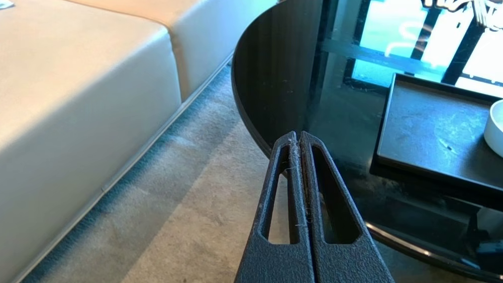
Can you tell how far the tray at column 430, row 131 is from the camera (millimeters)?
534
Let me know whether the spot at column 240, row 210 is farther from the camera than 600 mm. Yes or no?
yes
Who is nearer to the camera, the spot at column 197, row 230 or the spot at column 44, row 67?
spot at column 44, row 67
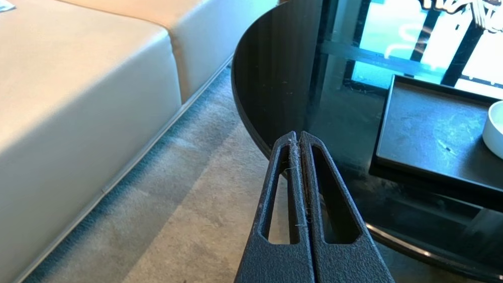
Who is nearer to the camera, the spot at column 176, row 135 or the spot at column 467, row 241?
spot at column 467, row 241
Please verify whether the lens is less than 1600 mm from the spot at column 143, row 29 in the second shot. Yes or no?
yes
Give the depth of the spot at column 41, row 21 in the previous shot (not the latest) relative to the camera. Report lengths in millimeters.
859
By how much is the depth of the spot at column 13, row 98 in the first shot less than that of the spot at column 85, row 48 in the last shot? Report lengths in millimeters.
154
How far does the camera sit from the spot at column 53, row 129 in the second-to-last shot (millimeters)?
628
